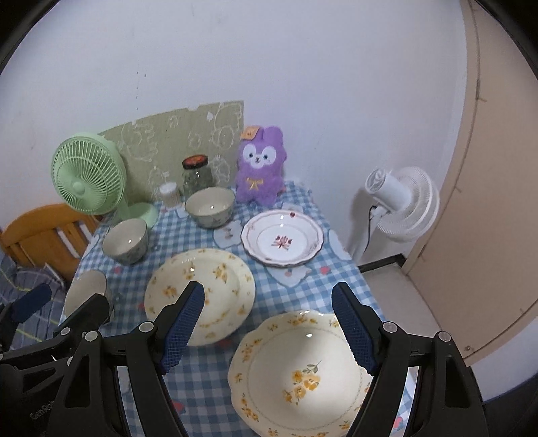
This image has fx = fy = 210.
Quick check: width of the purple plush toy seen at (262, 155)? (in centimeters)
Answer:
12.1 centimeters
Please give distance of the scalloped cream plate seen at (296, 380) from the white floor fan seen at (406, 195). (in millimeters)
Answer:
639 millimeters
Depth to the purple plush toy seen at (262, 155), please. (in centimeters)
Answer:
51.9 centimeters
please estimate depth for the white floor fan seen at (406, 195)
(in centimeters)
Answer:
57.8 centimeters
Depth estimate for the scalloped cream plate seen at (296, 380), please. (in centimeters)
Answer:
24.0 centimeters
